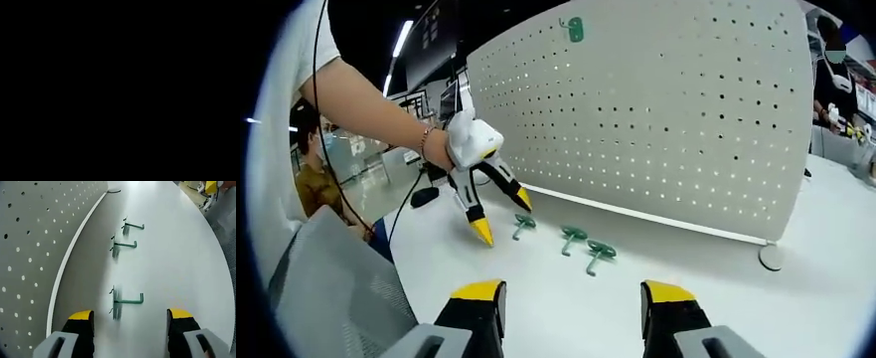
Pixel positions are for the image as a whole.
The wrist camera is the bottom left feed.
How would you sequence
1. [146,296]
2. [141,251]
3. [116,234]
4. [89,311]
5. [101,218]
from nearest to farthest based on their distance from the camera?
[89,311] < [146,296] < [141,251] < [116,234] < [101,218]

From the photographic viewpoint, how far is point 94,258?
0.173 meters

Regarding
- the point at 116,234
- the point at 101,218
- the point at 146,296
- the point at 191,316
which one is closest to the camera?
the point at 191,316

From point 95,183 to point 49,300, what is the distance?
12.91 inches

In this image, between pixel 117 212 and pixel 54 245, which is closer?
pixel 54 245

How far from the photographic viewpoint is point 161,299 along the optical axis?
0.415ft

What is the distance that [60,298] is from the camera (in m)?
0.149

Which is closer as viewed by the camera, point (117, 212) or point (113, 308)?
point (113, 308)

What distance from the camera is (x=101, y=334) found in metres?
0.117

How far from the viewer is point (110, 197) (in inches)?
11.21

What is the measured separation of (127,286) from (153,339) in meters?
0.086

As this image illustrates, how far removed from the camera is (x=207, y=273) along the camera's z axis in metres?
0.127

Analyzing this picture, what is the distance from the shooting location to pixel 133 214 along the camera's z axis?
0.710ft

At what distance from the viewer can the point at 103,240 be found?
189mm

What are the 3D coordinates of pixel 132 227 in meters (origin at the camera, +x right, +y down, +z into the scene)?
(0.029, -0.089, 0.195)

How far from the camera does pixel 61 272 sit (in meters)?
0.167

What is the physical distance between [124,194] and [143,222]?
0.192 m

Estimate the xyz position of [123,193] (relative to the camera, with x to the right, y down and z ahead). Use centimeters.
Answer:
(1.3, -28.1, 29.1)

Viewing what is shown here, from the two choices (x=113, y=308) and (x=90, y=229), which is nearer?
(x=113, y=308)

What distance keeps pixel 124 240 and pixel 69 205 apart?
137 millimetres

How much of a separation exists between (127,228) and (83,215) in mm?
119

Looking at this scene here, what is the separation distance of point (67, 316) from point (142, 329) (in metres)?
0.116

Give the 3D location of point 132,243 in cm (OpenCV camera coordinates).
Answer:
(2.5, -4.6, 17.5)
